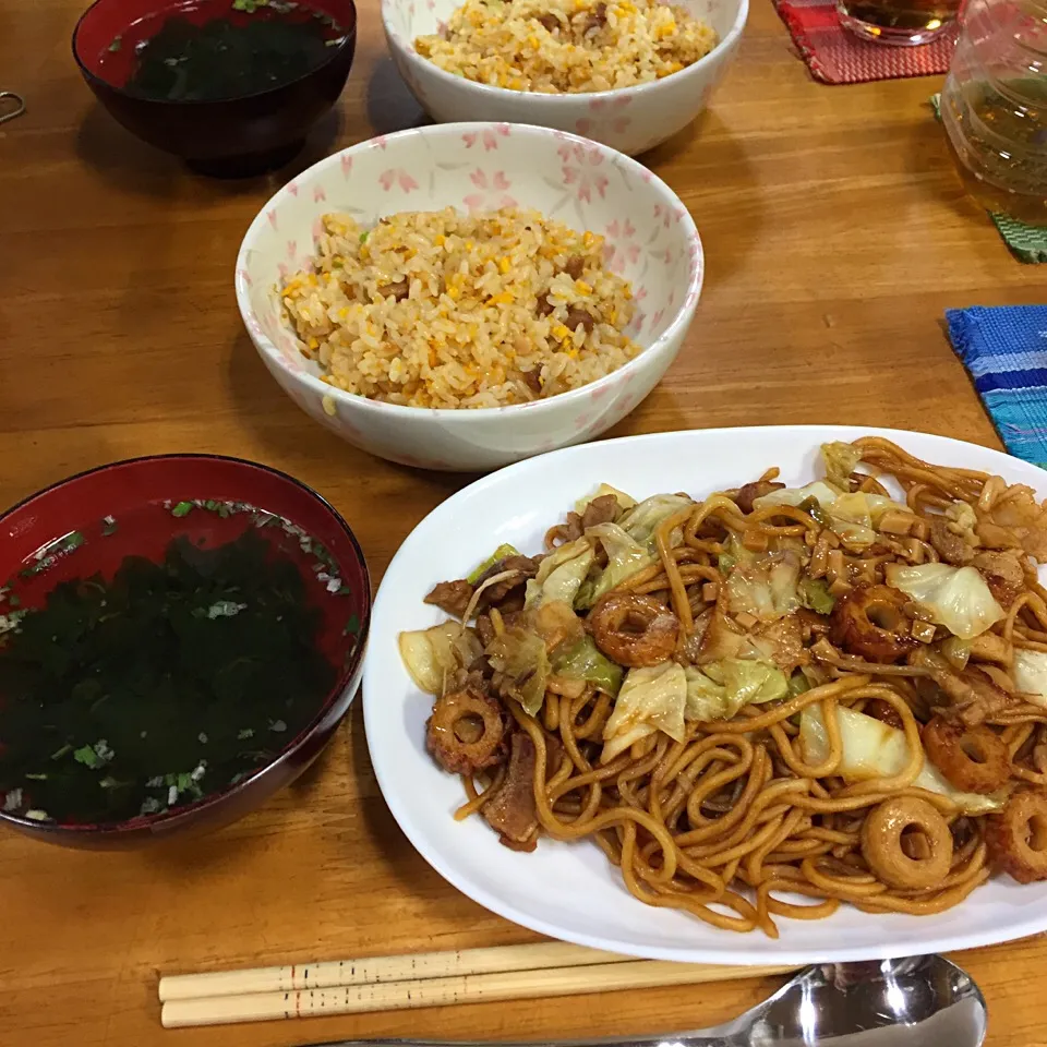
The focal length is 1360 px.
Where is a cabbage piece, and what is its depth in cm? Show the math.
Position in the image: (880, 755)
Opposite edges: (799, 718), (998, 809)
Size in the image = √((998 - 799)² + (809 - 718)²) = 219 px
Actual size ≈ 6.5 cm
Depth = focal length · actual size / size in the image = 1360 · 6.5 / 219 = 40.4 cm
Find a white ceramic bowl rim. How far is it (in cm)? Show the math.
Position in the image: (480, 410)
Opposite edges: (240, 310), (702, 253)
Size in the image = √((702 - 240)² + (310 - 253)²) = 466 px
Actual size ≈ 15.8 cm
Depth = focal length · actual size / size in the image = 1360 · 15.8 / 466 = 46.1 cm
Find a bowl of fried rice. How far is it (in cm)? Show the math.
Position in the image: (471, 290)
Opposite edges: (239, 303), (700, 277)
Size in the image = √((700 - 239)² + (303 - 277)²) = 462 px
Actual size ≈ 16.8 cm
Depth = focal length · actual size / size in the image = 1360 · 16.8 / 462 = 49.5 cm
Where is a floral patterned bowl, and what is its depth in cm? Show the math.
Position in the image: (481, 185)
Opposite edges: (239, 293), (703, 261)
Size in the image = √((703 - 239)² + (293 - 261)²) = 465 px
Actual size ≈ 17.3 cm
Depth = focal length · actual size / size in the image = 1360 · 17.3 / 465 = 50.6 cm
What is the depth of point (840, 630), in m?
0.420
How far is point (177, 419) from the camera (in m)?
0.518
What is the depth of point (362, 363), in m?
0.468
